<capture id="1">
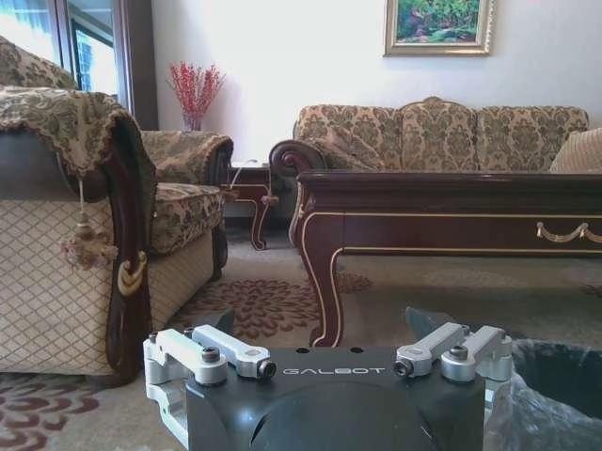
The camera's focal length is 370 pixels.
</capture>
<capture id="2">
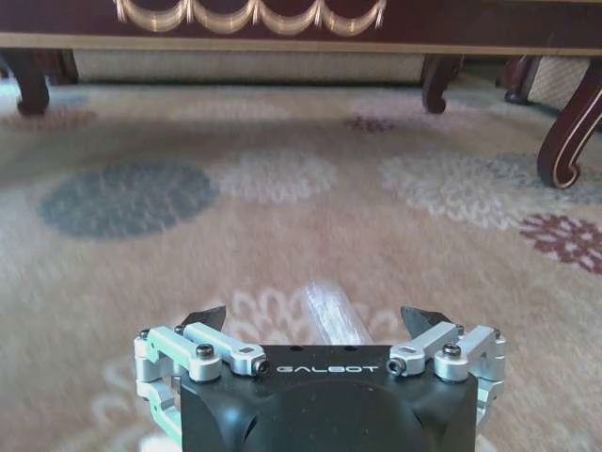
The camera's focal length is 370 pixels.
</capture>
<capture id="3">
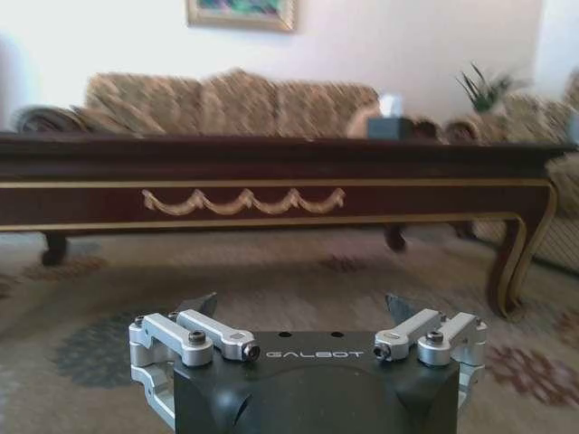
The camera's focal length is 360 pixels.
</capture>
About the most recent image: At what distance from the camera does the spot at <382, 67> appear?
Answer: 9.4 ft.
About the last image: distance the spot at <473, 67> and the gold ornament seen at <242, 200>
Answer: 9.9 ft.
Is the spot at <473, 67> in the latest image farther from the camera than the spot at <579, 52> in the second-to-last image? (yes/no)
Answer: Yes.
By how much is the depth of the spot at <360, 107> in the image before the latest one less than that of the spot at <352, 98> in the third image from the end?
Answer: 4.5 ft.
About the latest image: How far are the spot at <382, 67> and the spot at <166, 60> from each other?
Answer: 5.5 ft.
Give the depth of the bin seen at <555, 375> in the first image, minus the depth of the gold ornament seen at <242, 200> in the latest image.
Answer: -0.8 ft.
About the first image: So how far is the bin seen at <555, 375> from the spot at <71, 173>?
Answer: 2.9 ft.
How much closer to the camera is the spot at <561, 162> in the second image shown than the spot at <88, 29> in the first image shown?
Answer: 5.5 ft.
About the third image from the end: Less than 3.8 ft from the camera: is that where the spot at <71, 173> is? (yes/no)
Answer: Yes.
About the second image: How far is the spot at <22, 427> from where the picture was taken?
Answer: 1.3 ft.
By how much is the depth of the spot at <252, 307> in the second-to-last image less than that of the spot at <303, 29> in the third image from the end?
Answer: 7.5 ft.
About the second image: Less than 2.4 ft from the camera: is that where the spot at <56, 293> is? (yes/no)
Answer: Yes.
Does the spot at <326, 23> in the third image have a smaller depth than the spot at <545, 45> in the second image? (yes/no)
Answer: No.
